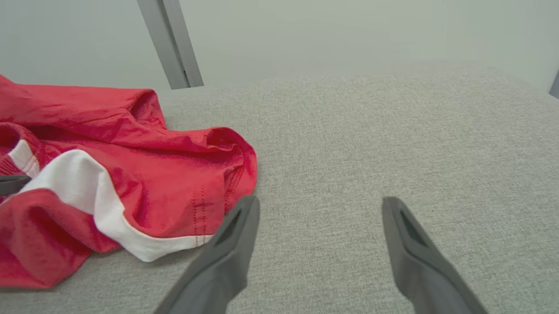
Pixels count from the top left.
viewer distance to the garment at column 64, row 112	27.5 cm
